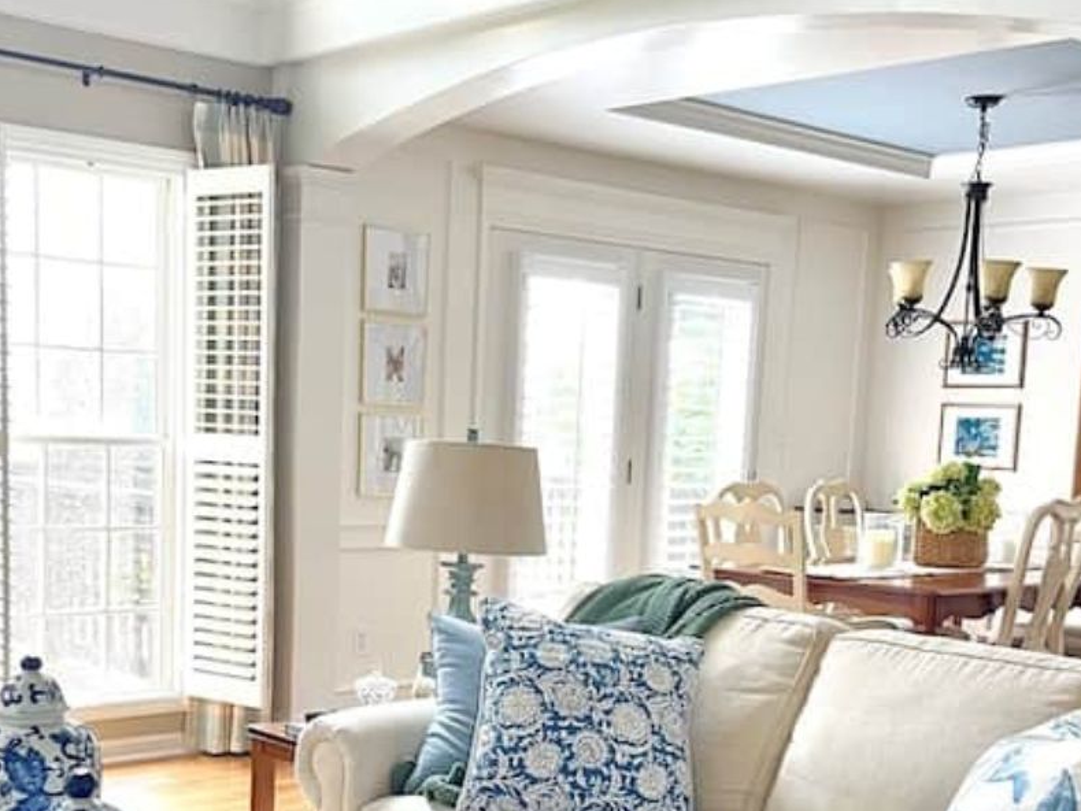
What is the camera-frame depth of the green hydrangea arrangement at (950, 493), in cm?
535.5
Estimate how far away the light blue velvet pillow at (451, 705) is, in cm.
311.9
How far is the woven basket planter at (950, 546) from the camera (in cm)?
541.0
